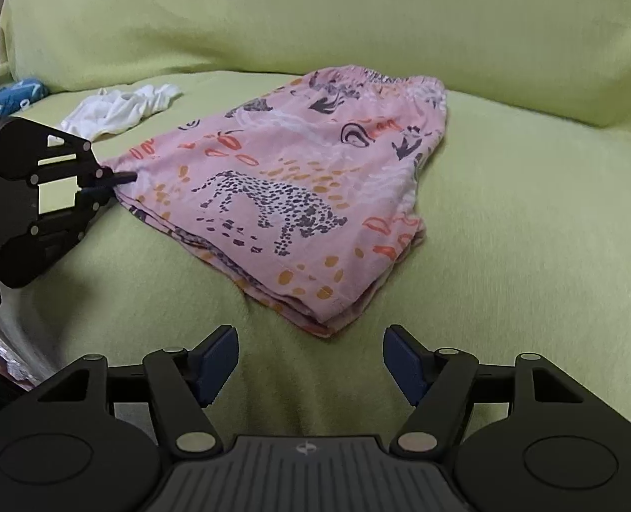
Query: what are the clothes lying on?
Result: a green fabric-covered sofa
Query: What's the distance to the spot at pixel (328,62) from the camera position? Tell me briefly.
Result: The estimated depth of the spot at pixel (328,62) from the camera is 60.4 cm.
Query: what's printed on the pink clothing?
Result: it has a spotted big cat surrounded by orange, white and dark doodle-like shapes.
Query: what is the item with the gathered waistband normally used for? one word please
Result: wearing
